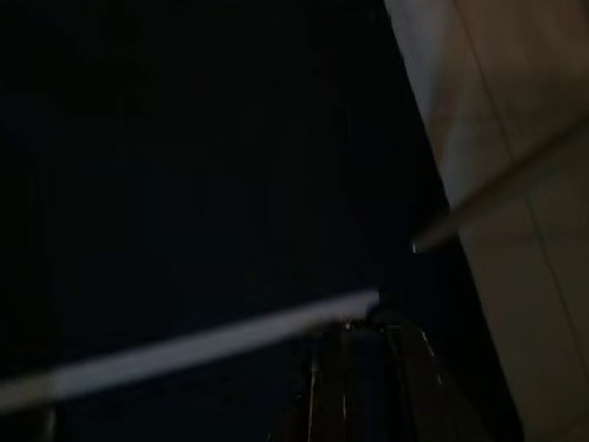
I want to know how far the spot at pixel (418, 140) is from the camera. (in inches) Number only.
33.0

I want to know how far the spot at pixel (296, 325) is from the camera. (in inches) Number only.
27.0

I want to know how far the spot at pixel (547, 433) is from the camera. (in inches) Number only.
31.4

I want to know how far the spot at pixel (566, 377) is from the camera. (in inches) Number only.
32.9

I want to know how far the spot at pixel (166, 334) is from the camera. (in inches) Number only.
25.0

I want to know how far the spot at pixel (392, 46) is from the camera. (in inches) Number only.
34.6

